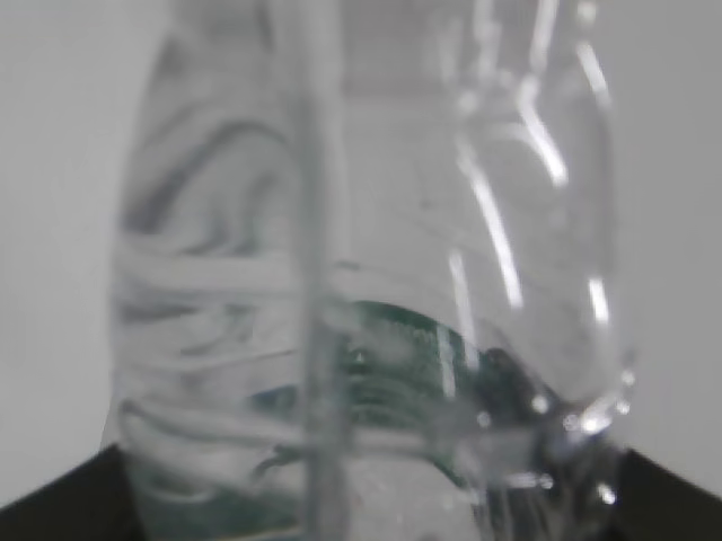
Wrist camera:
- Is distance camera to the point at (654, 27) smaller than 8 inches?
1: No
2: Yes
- 1: No
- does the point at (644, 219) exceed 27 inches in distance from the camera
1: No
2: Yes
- 1: No
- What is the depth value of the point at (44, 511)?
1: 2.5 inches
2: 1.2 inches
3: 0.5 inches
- 1: 2.5 inches
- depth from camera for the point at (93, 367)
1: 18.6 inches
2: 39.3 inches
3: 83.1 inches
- 1: 18.6 inches
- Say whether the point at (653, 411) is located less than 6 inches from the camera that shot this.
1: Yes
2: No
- 2: No
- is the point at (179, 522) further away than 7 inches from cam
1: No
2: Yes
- 1: No
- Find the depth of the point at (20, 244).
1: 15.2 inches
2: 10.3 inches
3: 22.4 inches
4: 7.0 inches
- 1: 15.2 inches
